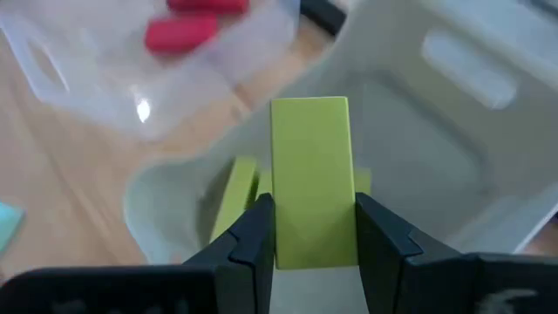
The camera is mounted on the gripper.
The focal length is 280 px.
Prompt: If the camera focused exactly on the red block @ x=175, y=34, would the yellow-green rectangular block @ x=312, y=183 be blurred because it lies behind the focus or in front of the focus?
(A) in front of the focus
(B) behind the focus
Response: A

Prompt: Should the photographer's focus distance for the red block @ x=175, y=34 be set farther or nearer compared with that for the yellow-green rectangular block @ x=312, y=183?
(A) farther
(B) nearer
Response: A

Prompt: If a divider were set up midway between the yellow-green rectangular block @ x=312, y=183 and the red block @ x=175, y=34, which compartment would the red block @ x=175, y=34 end up in, from the camera's view: left or right?
(A) left
(B) right
Response: A

Prompt: If the red block @ x=175, y=34 tows the yellow-green rectangular block @ x=312, y=183 behind it, which way is the pair heading in the image, left or right?
(A) left
(B) right
Response: A

